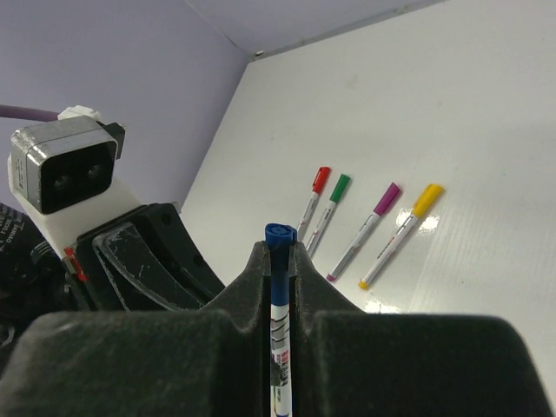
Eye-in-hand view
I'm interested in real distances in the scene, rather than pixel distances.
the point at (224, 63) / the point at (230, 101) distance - 9.9 centimeters
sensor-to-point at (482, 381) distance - 3.1 centimeters
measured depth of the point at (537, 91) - 33.7 centimeters
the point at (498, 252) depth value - 30.7 centimeters
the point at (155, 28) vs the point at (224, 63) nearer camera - the point at (155, 28)
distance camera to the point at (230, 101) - 82.9 centimeters
